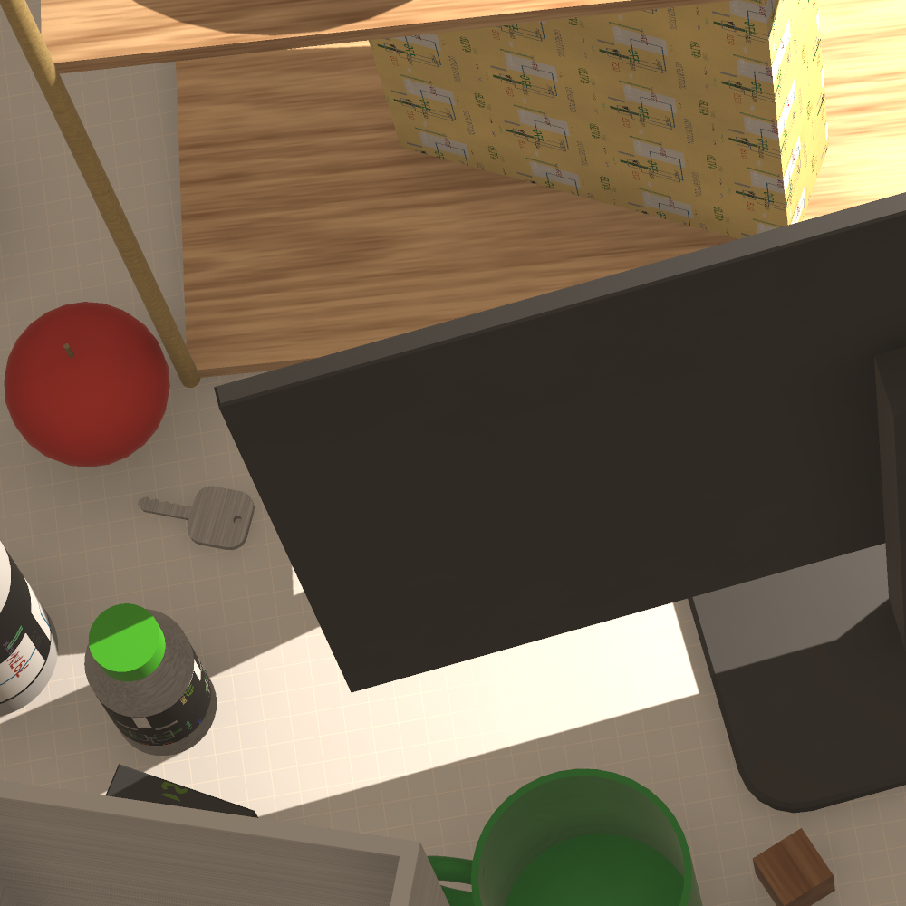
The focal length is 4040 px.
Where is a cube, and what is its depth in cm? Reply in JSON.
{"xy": [794, 872], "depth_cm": 167.6}
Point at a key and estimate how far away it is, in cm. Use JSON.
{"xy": [210, 516], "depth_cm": 178.8}
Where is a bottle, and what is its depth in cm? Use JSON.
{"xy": [149, 679], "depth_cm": 168.4}
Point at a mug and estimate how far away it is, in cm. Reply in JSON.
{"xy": [576, 848], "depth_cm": 171.2}
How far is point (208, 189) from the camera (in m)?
1.841
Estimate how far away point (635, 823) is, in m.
1.683
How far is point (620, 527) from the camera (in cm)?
157.9
